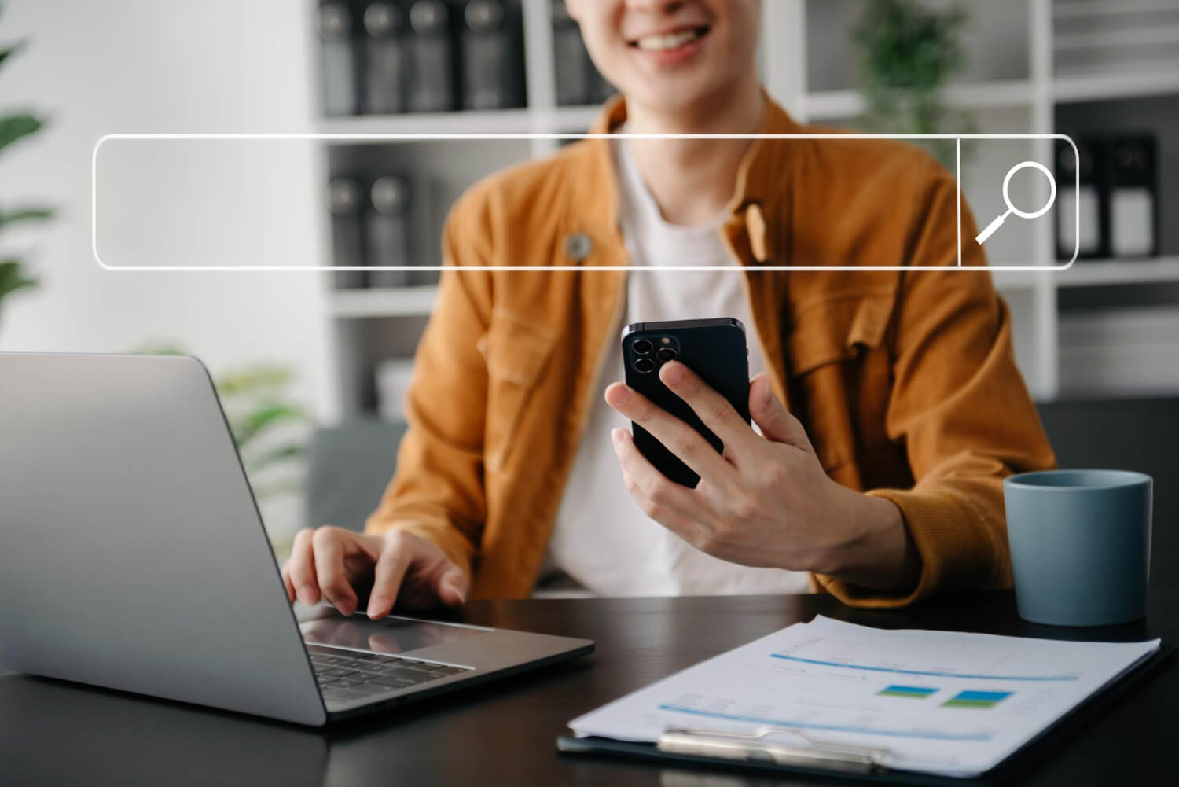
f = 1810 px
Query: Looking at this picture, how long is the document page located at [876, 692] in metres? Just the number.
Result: 0.337
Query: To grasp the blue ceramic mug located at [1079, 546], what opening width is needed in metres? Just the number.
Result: 0.093
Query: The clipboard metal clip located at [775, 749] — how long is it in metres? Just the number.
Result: 0.122
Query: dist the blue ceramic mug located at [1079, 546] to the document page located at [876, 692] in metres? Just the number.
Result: 0.248
